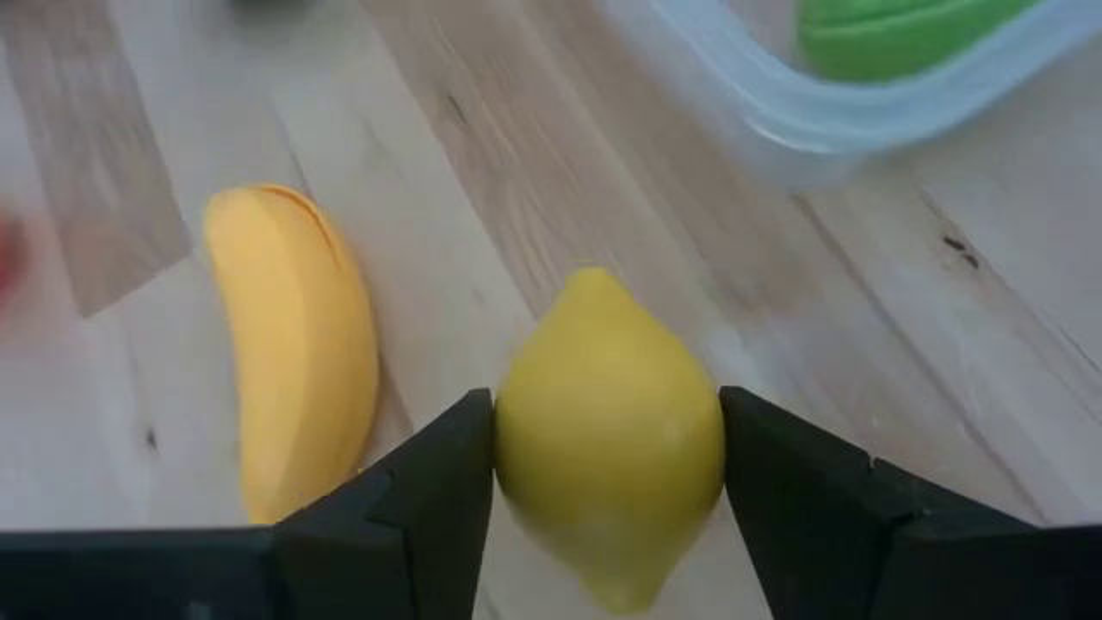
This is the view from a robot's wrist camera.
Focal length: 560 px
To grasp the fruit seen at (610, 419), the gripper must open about 0.04 m.
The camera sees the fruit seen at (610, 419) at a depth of 0.09 m.
